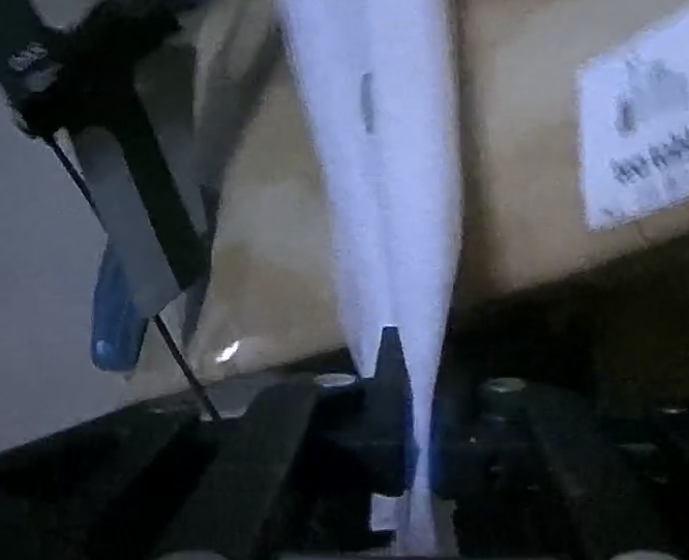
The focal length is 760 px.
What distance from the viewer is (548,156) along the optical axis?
0.15 meters

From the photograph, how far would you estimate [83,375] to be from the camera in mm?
2397

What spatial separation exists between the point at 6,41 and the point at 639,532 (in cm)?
31.7

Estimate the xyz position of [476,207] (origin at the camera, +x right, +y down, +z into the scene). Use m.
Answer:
(0.029, -0.016, 0.170)

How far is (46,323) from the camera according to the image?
2374mm

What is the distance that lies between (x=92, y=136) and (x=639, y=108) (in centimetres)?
27.6

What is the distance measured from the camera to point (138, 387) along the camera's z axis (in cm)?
51.7

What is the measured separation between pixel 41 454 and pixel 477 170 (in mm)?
122

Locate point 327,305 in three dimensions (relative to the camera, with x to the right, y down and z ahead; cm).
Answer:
(-0.5, 0.8, 24.0)

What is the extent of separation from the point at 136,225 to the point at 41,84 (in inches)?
3.28

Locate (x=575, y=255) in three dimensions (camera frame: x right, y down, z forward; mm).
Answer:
(42, -4, 138)

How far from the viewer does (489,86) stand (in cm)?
17.6

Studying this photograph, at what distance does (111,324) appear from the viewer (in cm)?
50.7

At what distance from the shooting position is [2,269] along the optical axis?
7.682 feet

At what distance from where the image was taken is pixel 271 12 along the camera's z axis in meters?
0.38

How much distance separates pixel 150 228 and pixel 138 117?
0.05 metres

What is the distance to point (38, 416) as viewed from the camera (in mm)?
2310
